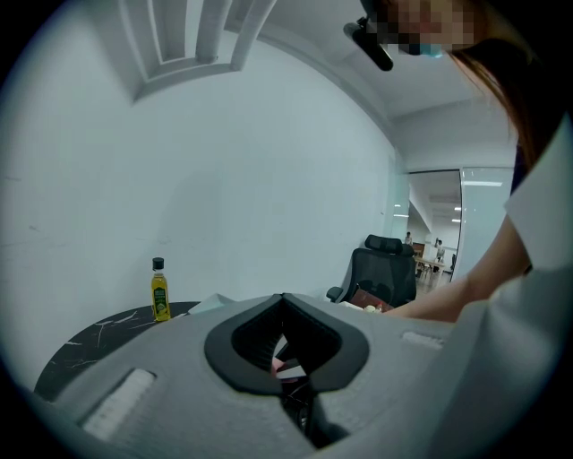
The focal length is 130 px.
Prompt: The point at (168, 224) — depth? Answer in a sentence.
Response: The camera is separated from the point at (168, 224) by 538 mm.

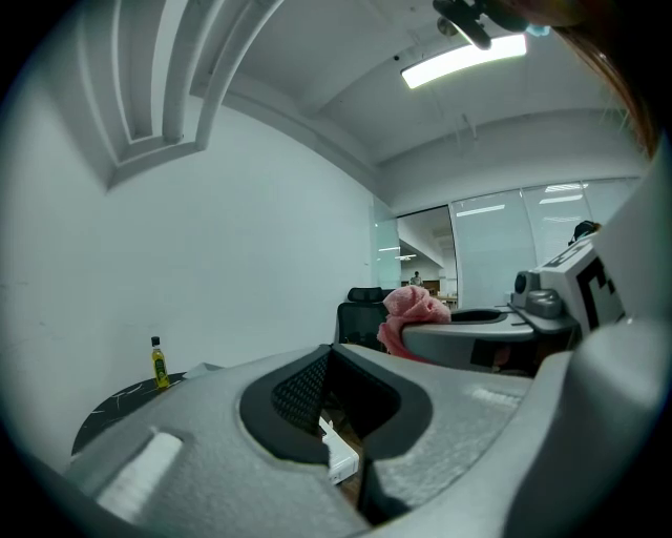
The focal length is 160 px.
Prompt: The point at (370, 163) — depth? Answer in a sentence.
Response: The camera is separated from the point at (370, 163) by 2584 mm.

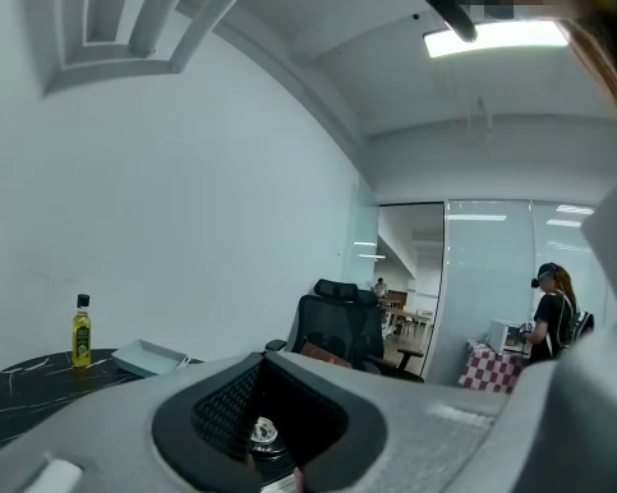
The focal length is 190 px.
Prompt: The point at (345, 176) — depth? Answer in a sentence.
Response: The camera is separated from the point at (345, 176) by 2097 mm.

